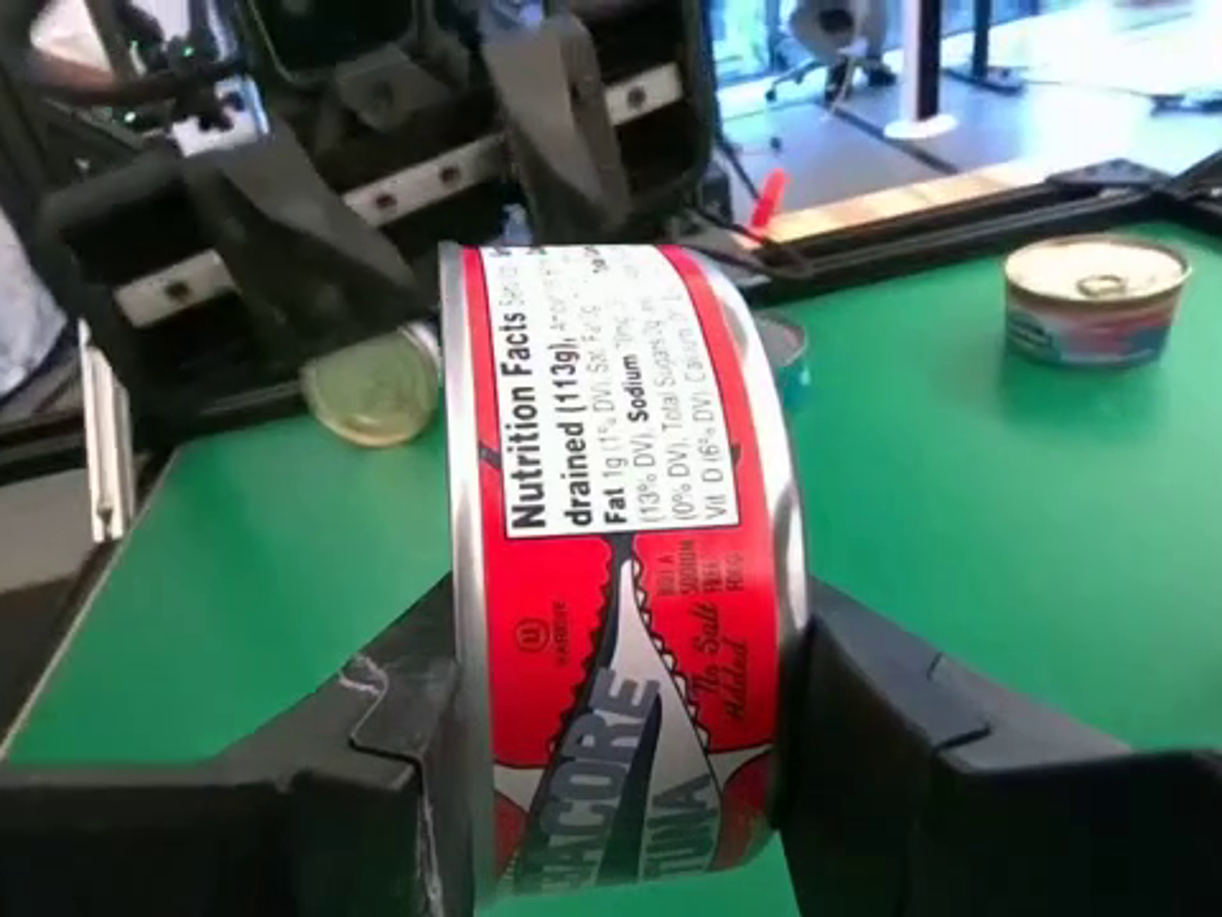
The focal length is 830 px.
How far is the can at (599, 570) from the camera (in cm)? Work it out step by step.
Physical size ≈ 3.5 cm
Edge pixels: (453, 576), (802, 564)
Size in pixels = √((802 − 453)² + (576 − 564)²) = 349 px
Depth = focal length × physical size ÷ size in pixels = 830 × 3.5 ÷ 349 = 8.3 cm
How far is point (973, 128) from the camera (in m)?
3.30
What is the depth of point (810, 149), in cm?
342.6
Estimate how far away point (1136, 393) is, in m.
0.41
